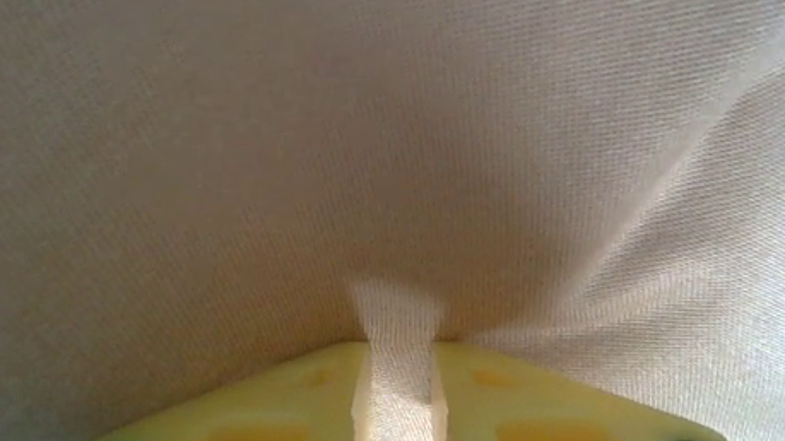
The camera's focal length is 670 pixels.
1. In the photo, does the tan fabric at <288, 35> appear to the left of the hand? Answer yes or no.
Yes.
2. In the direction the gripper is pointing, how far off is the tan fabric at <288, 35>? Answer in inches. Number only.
0.4
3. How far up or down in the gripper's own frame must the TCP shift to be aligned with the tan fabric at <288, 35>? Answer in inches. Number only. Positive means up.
1.8
